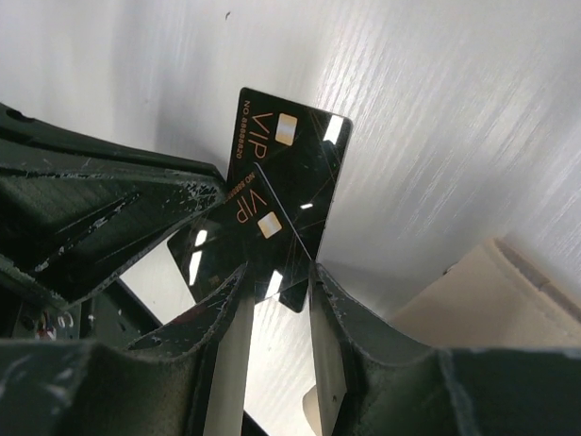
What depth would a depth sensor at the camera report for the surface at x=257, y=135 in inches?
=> 6.0
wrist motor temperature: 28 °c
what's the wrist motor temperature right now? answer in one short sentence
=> the wrist motor is at 28 °c.
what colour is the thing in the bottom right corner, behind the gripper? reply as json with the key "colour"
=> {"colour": "tan"}
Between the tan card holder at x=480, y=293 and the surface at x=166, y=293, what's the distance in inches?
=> 6.9
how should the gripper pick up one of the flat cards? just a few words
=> pinch it gently by the edges
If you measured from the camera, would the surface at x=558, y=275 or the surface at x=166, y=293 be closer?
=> surface at x=558, y=275
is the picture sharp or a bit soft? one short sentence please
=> it's a bit soft and grainy.
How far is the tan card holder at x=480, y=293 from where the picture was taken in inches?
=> 4.2
